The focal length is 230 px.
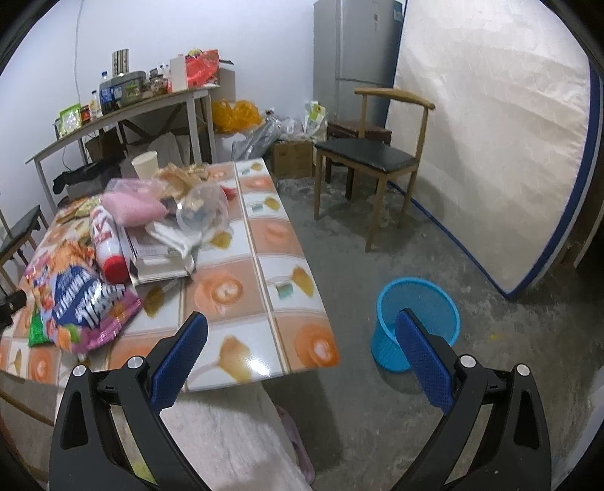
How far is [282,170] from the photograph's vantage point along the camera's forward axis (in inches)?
63.27

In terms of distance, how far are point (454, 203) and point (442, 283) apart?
1.655 feet

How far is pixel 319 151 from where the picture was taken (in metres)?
1.002

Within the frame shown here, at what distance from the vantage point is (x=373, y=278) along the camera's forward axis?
3.045ft

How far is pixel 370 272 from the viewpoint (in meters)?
0.961

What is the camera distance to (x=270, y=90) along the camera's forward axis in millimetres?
1857

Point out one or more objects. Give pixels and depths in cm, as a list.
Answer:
- bench (264, 264): 29.9 cm
- blue basket (434, 309): 61.8 cm

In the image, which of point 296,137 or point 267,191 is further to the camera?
point 296,137

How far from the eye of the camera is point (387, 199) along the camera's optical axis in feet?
4.772

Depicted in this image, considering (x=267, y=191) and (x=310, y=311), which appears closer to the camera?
(x=310, y=311)

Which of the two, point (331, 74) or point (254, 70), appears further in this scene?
point (254, 70)

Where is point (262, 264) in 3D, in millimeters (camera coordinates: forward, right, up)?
(299, -47, -20)

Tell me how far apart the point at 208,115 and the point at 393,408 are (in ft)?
5.740

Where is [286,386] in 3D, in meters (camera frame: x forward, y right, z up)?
(0.598, -0.038, -0.404)

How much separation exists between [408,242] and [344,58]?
142.1cm

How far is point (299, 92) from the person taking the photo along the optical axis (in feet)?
6.291

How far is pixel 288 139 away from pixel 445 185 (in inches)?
42.12

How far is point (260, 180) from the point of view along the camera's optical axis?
51.7 centimetres
